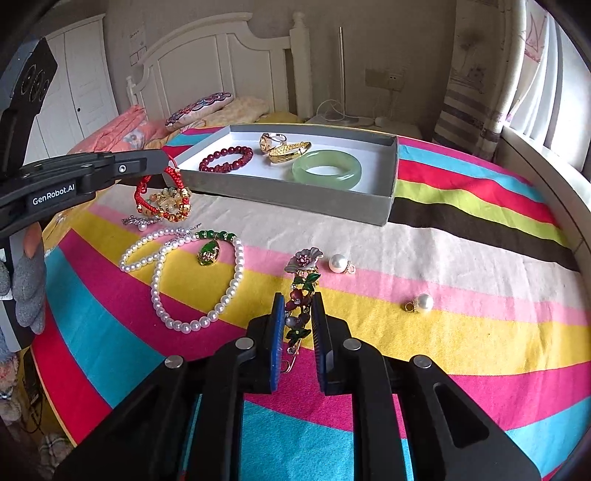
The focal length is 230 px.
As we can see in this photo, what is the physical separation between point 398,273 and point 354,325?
0.054 m

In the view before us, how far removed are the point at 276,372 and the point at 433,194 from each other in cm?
24.5

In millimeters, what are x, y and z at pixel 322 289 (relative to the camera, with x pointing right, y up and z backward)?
(17, -31, -153)

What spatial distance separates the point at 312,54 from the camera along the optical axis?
0.797 meters

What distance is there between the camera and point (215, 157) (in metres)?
0.315

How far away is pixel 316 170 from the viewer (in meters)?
0.264

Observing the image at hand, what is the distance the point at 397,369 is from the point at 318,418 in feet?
0.192

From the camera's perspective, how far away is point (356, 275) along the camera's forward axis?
159mm

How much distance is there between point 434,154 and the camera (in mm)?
304

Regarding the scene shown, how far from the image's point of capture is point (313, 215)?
209mm

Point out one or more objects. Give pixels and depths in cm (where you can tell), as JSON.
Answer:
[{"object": "green jade bangle", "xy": [327, 170]}, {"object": "green pendant", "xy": [208, 254], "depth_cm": 17.6}, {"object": "flower brooch", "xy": [301, 284], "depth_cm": 12.8}, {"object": "dark red bead bracelet", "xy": [226, 158]}, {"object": "grey tray", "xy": [390, 173]}, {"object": "pearl necklace", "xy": [195, 281]}]

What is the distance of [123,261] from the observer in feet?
0.591

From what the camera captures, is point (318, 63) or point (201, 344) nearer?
point (201, 344)

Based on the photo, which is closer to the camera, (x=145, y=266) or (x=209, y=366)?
(x=209, y=366)

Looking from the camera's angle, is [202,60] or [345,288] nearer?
[345,288]

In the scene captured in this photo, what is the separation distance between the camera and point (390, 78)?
0.761 metres

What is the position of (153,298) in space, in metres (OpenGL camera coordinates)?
(-0.113, -0.042, -0.149)

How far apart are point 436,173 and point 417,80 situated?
852 mm
